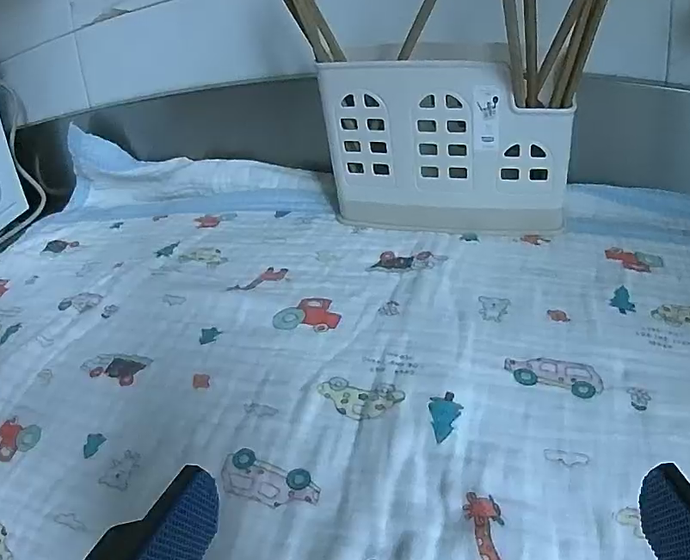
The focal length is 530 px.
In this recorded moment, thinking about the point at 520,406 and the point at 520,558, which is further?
the point at 520,406

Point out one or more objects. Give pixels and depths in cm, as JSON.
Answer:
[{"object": "white utensil holder", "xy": [449, 150], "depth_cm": 38.4}, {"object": "cartoon-print cloth", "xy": [513, 339], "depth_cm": 30.2}]

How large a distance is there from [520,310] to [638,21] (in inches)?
11.61

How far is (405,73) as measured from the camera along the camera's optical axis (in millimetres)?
356

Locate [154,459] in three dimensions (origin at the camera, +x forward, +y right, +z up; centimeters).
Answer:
(26.2, -10.6, -9.4)

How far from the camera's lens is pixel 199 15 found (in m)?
0.50

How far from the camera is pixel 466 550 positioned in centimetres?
19.4

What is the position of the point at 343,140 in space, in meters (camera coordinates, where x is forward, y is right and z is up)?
(0.411, -0.003, 0.110)

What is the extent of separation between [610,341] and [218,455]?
23.2 cm

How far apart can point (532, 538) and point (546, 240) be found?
25.7 cm

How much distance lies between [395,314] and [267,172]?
0.833 ft

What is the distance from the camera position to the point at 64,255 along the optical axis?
502mm

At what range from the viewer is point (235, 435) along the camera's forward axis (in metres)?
0.27

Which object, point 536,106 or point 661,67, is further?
point 661,67

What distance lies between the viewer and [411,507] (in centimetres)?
21.6

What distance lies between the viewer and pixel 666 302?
0.31 metres

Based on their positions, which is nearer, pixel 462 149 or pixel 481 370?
pixel 481 370

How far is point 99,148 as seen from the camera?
22.36 inches
